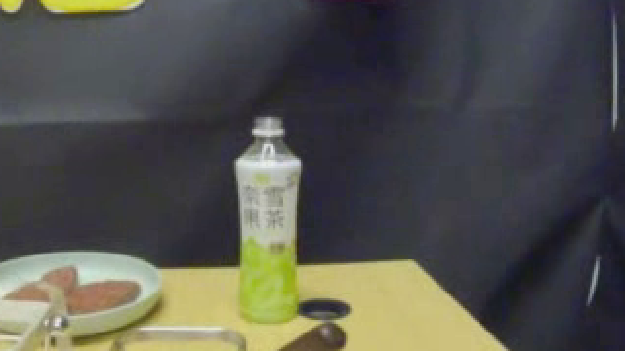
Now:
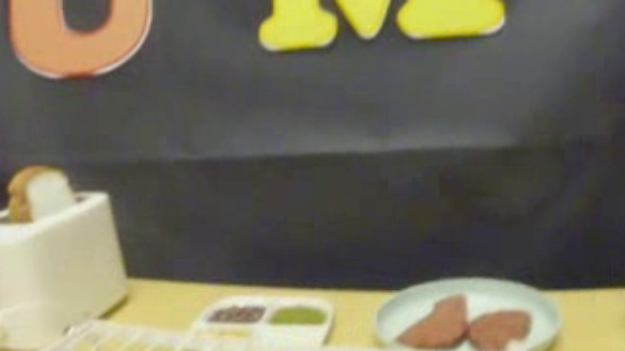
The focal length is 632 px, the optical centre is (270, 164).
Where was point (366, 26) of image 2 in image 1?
[9, 0]
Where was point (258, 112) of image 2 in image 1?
out of view
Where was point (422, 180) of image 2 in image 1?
[45, 155]
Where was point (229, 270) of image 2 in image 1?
out of view
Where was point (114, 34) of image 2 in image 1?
out of view
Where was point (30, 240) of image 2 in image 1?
out of view
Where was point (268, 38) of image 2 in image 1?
out of view
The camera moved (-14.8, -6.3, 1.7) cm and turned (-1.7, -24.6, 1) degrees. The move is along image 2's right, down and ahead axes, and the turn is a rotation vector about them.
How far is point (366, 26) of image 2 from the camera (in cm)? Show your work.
Match in image 1: (9, 0)
Lens distortion: too large to triangulate
Estimated depth: about 85.7 cm
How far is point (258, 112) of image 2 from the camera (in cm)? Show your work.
Match in image 1: out of view, so can't triangulate
Estimated depth: about 91.2 cm
